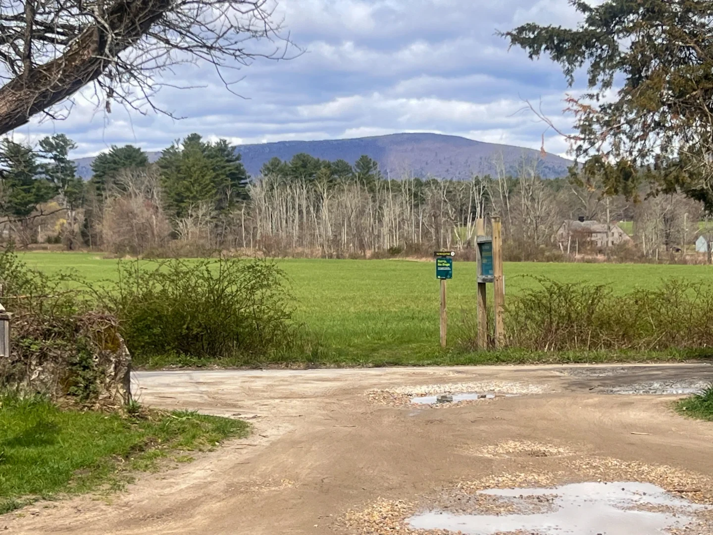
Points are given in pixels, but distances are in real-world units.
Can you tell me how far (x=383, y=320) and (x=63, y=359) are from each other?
1731cm

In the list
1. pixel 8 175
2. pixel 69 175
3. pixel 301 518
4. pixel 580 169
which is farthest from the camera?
pixel 69 175

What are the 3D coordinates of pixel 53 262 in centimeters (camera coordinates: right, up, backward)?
(-2757, 43, -7525)

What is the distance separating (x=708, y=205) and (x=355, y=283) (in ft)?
126

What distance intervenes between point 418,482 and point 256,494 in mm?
1347

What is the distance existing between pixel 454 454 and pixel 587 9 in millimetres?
9564

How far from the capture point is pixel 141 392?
1155 cm

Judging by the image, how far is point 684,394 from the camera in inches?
438

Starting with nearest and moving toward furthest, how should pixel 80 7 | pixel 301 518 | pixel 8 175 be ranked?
pixel 301 518 → pixel 80 7 → pixel 8 175

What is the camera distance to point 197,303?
1633cm

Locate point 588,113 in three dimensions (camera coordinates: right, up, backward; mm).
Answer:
(2725, 1806, -9711)

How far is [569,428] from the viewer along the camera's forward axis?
905 centimetres

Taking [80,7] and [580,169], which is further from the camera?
[580,169]

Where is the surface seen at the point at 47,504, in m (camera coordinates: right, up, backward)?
(-2.30, -1.76, -6.17)

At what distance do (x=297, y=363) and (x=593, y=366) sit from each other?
17.9 ft

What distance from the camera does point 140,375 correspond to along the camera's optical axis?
46.2 feet

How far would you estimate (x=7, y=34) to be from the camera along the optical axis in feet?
27.5

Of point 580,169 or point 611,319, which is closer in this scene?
point 580,169

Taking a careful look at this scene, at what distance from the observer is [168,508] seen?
618cm

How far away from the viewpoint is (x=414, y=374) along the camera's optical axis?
14.0 meters

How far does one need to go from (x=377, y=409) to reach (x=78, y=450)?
4004 mm

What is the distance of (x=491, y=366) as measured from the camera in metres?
15.1

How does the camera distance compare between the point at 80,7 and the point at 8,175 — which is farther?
the point at 8,175
